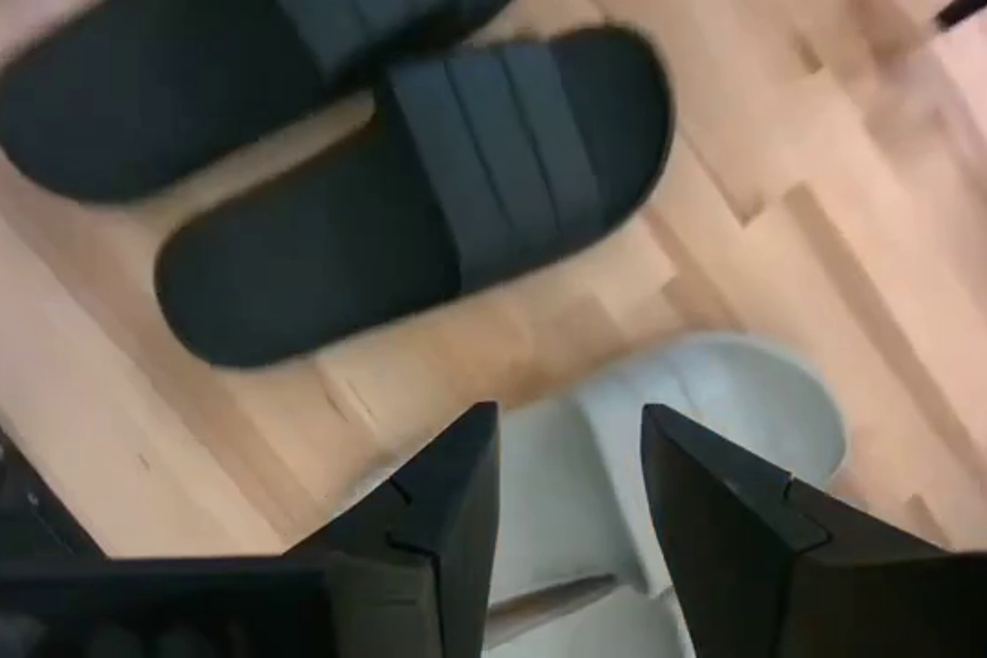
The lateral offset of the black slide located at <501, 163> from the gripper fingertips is 0.023 m to the left.
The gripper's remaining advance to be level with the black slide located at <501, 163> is 0.166 m.
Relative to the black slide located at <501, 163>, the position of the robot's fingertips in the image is lower.
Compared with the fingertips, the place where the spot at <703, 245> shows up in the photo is higher.
